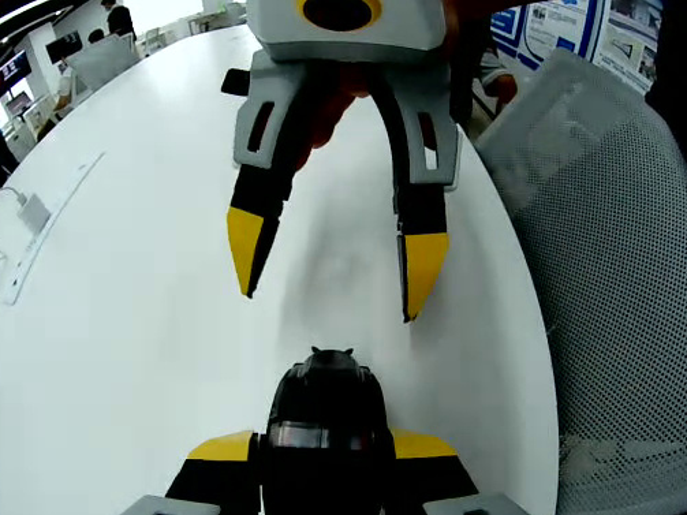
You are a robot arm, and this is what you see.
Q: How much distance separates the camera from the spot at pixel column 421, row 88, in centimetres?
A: 11.7 cm
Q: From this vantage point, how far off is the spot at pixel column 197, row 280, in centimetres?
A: 20.7 cm
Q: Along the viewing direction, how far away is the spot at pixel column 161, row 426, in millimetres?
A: 139 mm
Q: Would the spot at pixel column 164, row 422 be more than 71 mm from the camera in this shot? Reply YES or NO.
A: YES
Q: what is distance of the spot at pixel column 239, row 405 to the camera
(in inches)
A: 6.1 in
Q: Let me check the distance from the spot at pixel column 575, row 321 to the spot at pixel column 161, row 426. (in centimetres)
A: 33.5 cm
